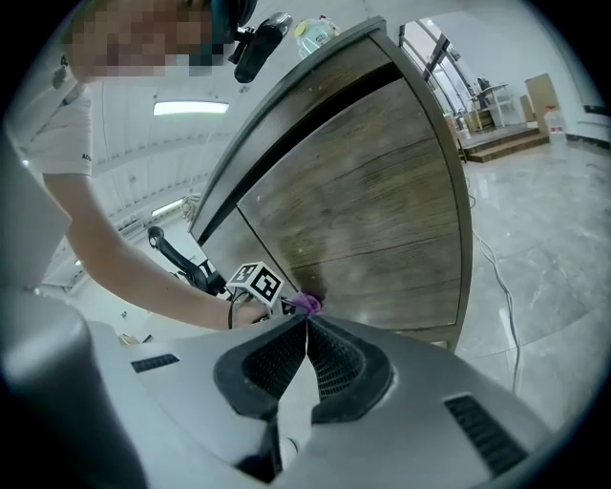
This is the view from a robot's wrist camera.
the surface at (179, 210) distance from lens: 145.1 inches
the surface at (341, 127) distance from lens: 5.9 inches
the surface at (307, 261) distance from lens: 11.7 inches
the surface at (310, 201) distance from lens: 8.8 inches
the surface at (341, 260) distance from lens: 10.2 inches
